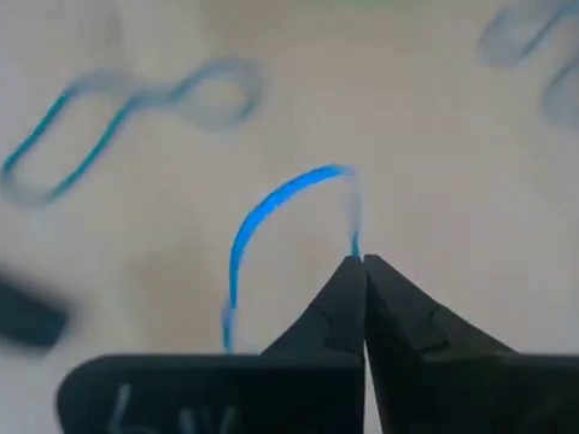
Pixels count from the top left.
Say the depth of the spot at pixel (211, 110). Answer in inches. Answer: about 8.4 in
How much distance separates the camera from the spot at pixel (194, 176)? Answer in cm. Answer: about 21.1 cm
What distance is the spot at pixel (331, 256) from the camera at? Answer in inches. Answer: about 8.2 in
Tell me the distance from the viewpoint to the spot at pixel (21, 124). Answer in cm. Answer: about 21.1 cm
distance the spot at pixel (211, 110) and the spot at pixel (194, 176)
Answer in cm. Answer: about 3.7 cm
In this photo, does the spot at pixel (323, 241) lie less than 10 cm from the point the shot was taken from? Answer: nope
